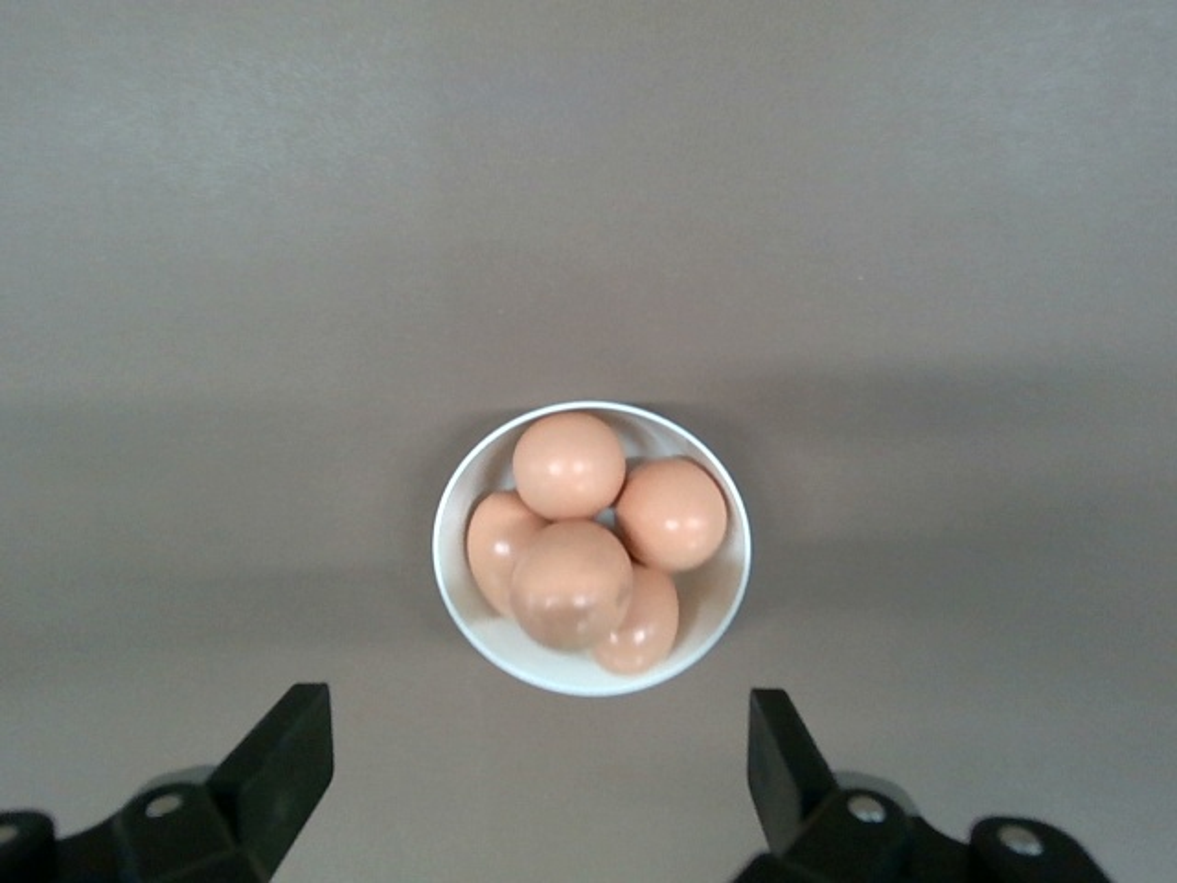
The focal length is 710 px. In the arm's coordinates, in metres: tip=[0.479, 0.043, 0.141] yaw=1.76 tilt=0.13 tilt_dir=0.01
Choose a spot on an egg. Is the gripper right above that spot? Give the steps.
Egg: pixel (574, 571)
Spot straight below the gripper: (562, 574)
Error right in the picture: about 0.003 m
Error up in the picture: about 0.000 m
Picture right, in the arm's axes = (cos(yaw), sin(yaw)) = (cos(1.76), sin(1.76)) = (-0.188, 0.982)
Picture up, in the arm's axes = (-sin(yaw), cos(yaw)) = (-0.982, -0.188)
Move = error right * picture right + error up * picture up = 0.003 * (-0.188, 0.982) + 0.000 * (-0.982, -0.188) = (-0.001, 0.003) m
New position = tip + move = (0.479, 0.043) + (-0.001, 0.003) = (0.478, 0.046) m
Length of the move = sqrt((-0.001)^2 + 0.003^2) = 0.003 m
Lined up (within 0.02 m)? 0.003 < 0.02, so yes
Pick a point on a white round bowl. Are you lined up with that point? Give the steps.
White round bowl: pixel (712, 587)
Spot straight below the gripper: (562, 574)
Error right in the picture: about 0.056 m
Error up in the picture: about -0.027 m
Picture right, in the arm's axes = (cos(yaw), sin(yaw)) = (cos(1.76), sin(1.76)) = (-0.188, 0.982)
Picture up, in the arm's axes = (-sin(yaw), cos(yaw)) = (-0.982, -0.188)
Move = error right * picture right + error up * picture up = 0.056 * (-0.188, 0.982) + (-0.027) * (-0.982, -0.188) = (0.016, 0.060) m
New position = tip + move = (0.479, 0.043) + (0.016, 0.060) = (0.495, 0.103) m
Length of the move = sqrt(0.016^2 + 0.060^2) = 0.062 m
Lined up (within 0.02 m)? 0.062 >= 0.02, so no
